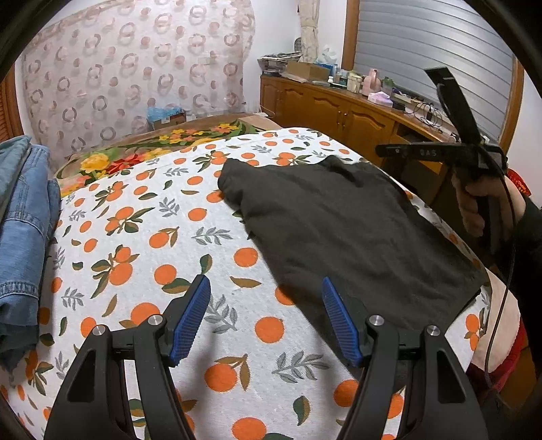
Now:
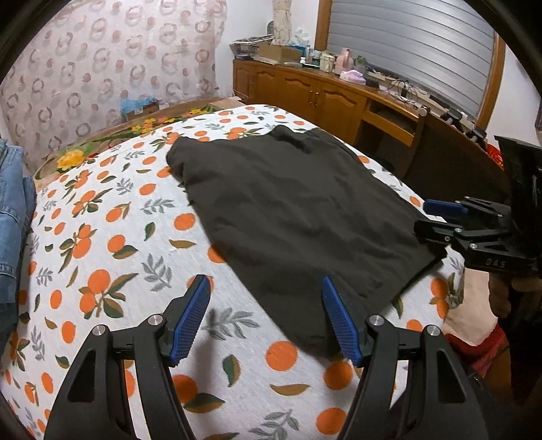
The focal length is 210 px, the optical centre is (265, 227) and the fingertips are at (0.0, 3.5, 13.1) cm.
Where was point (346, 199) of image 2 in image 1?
[402, 241]
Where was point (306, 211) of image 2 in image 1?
[368, 252]
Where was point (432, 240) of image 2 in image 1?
[469, 279]
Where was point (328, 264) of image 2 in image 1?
[395, 309]
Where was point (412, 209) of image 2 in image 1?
[453, 248]
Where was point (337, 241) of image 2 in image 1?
[399, 285]
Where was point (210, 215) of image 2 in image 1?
[272, 251]
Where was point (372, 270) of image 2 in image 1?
[430, 313]
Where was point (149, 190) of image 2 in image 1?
[200, 216]
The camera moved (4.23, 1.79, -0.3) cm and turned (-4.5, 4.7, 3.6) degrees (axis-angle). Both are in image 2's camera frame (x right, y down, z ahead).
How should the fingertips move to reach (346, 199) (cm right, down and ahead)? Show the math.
Same point in image 1: (402, 241)
Lens distortion: too large to triangulate
Depth by eye ~ 19.1 cm
Right of the camera ~ 7.8 cm
Down from the camera ~ -2.7 cm
Offset = (right, down, depth) - fingertips = (7.8, -2.7, 19.1) - (0.0, 3.5, 13.1) = (7.8, -6.2, 6.0) cm
Between the fingers? no
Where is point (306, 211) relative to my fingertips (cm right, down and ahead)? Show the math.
Same point in image 1: (368, 252)
Lens distortion: too large to triangulate
Depth by eye ~ 17.7 cm
Right of the camera = (x - centre x) * depth / focal length = (306 - 265) * 17.7 / 210 = 3.5 cm
Down from the camera = (y - centre y) * depth / focal length = (211 - 227) * 17.7 / 210 = -1.3 cm
Offset = (right, down, depth) - fingertips = (3.5, -1.3, 17.7) - (0.0, 3.5, 13.1) = (3.5, -4.8, 4.6) cm
Between the fingers? no
